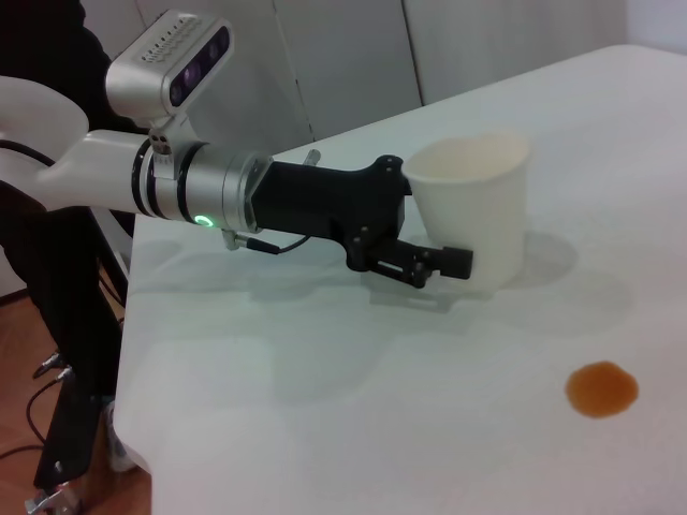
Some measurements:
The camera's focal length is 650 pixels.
Query: the stain, width
Use inches.
Result: 1.3
Query: Which of the dark stand and the stain is at the front, depth-wise?
Result: stain
Query: I'd like to know the distance between the stain located at (601, 390) and the dark stand located at (64, 430). Use inches.
Result: 55.6
